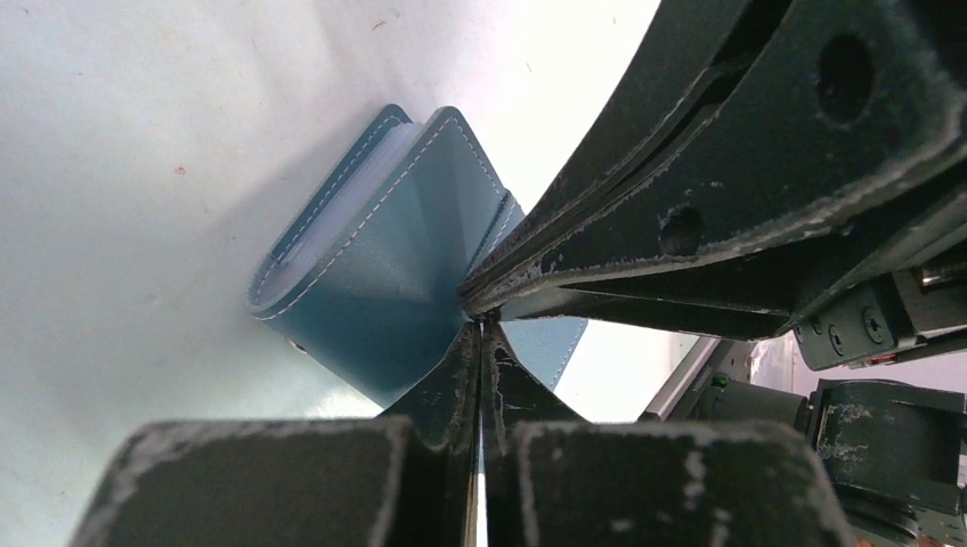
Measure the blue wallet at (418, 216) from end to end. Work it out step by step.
Actual span ≈ 7.4 cm
Endpoints: (316, 358), (475, 140)
Span in pixels = √((475 - 316)² + (358 - 140)²) = 270 px
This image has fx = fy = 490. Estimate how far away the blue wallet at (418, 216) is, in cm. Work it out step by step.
Depth = focal length · actual span / span in pixels = 490 · 7.4 / 270 = 13.4 cm
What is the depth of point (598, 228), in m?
0.09
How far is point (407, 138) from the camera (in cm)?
13.3
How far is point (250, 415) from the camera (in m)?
0.13
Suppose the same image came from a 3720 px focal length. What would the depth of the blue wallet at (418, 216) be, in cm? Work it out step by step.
Depth = focal length · actual span / span in pixels = 3720 · 7.4 / 270 = 102.0 cm
